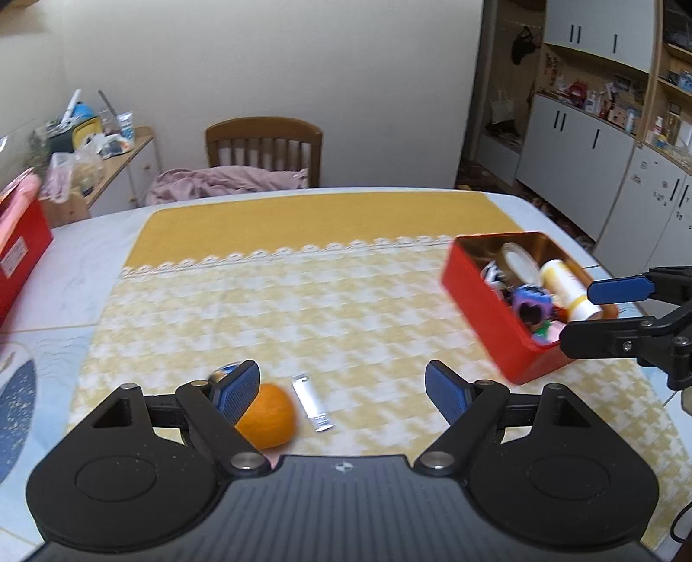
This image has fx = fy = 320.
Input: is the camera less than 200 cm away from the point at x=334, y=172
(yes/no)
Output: yes
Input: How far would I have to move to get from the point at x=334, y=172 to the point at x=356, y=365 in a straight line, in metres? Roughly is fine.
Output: 1.10
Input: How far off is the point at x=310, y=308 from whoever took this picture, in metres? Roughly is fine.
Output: 0.37
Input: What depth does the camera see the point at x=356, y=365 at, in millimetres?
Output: 312
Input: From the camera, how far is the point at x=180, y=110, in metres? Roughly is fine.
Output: 0.93
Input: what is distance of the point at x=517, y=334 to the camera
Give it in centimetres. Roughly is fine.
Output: 27
